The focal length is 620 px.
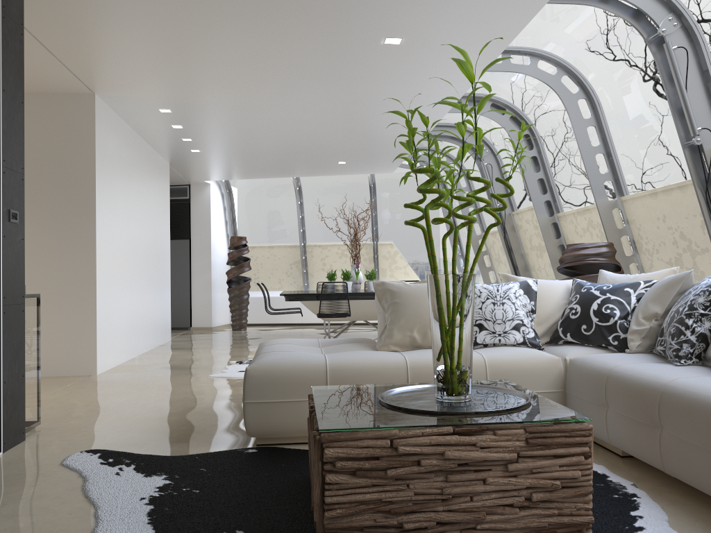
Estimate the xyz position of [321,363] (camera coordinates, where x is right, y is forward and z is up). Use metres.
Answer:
(-0.19, 3.48, -0.55)

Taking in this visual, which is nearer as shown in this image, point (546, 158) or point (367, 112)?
point (367, 112)

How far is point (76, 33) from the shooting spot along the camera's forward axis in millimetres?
4845

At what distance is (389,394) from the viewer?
2.67 metres

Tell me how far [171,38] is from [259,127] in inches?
114

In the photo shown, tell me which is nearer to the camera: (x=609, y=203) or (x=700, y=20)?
(x=700, y=20)

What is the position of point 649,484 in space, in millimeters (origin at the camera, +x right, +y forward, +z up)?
(1299, 2720, -962)

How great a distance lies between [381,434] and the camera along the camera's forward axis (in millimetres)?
2075

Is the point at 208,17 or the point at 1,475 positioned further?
the point at 208,17

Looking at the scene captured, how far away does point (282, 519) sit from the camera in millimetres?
2353

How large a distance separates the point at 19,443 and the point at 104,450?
61cm

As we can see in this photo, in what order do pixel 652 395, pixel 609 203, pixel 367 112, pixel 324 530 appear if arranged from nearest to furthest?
1. pixel 324 530
2. pixel 652 395
3. pixel 609 203
4. pixel 367 112

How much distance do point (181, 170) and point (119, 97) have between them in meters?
4.27

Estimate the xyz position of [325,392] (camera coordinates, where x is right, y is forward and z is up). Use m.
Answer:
(-0.13, 2.75, -0.56)

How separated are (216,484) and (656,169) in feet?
16.0

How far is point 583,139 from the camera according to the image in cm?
633

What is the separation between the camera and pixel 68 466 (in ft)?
10.2

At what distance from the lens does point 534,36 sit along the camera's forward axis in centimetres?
593

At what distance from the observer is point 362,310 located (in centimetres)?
913

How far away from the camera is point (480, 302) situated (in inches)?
157

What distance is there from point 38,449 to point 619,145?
18.5ft

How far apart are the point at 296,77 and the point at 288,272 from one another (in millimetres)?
7680

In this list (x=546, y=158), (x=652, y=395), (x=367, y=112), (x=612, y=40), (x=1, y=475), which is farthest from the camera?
(x=546, y=158)
